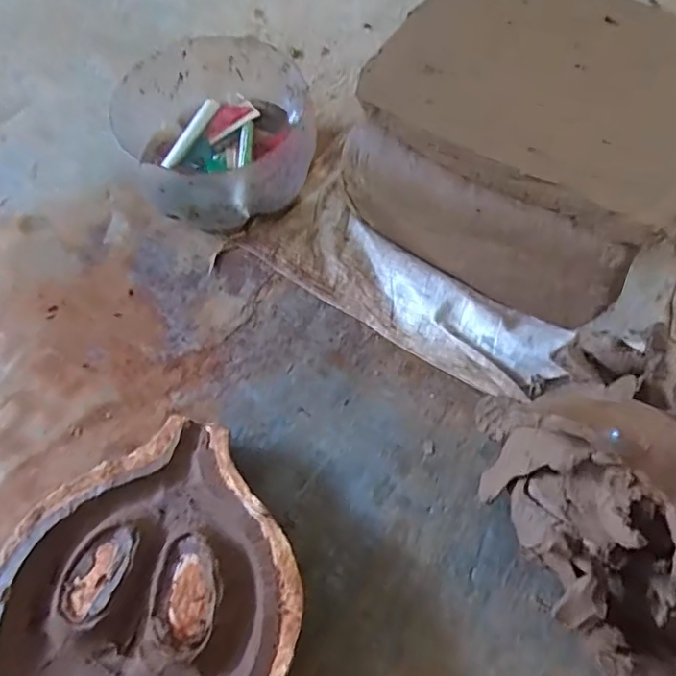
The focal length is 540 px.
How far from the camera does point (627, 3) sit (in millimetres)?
523

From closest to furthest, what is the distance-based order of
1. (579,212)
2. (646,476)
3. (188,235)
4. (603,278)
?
(646,476)
(579,212)
(603,278)
(188,235)

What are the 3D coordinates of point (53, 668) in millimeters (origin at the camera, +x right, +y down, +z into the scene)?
(-246, 286, 463)

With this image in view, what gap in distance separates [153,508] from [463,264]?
417 mm

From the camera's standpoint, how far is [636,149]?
0.45m

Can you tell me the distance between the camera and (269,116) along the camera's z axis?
76.2 cm

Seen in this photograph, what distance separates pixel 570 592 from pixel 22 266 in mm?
703

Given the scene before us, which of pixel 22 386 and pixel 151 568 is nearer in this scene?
pixel 151 568

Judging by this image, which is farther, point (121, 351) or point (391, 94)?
point (121, 351)

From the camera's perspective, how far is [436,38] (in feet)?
1.72

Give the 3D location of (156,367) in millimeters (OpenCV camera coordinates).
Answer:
(-212, 34, 628)

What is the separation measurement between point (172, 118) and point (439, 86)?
414mm

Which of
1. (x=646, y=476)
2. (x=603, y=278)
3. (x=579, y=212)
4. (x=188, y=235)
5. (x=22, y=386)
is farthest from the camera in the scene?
(x=188, y=235)

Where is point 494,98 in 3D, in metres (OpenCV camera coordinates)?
(0.146, -0.222, 0.496)

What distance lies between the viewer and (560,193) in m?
0.46

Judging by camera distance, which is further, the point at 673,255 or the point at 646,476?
the point at 673,255

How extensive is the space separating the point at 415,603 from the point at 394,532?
0.07 meters

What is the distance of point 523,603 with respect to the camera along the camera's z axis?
0.51m

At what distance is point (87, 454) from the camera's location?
0.59m

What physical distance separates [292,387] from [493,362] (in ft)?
0.75

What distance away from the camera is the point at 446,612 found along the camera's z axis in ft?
1.68

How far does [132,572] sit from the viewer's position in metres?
0.48

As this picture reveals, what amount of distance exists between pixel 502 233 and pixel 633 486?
0.26 metres
